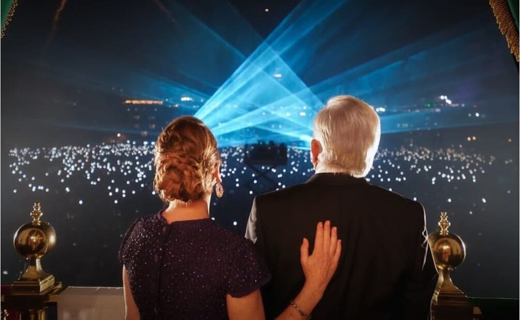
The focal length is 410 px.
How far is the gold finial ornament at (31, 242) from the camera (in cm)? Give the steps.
Edge pixels: (36, 202), (32, 293)
True size ≈ 27.8 cm
Size in the image = sqrt((36 - 32)^2 + (293 - 202)^2) = 91 px
Distance from the camera = focal length * true size / size in the image = 410 * 27.8 / 91 = 125.3 cm
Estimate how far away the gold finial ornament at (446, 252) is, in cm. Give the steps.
Edge pixels: (444, 211), (450, 297)
True size ≈ 23.5 cm
Size in the image = sqrt((450 - 444)^2 + (297 - 211)^2) = 86 px
Distance from the camera = focal length * true size / size in the image = 410 * 23.5 / 86 = 112.0 cm
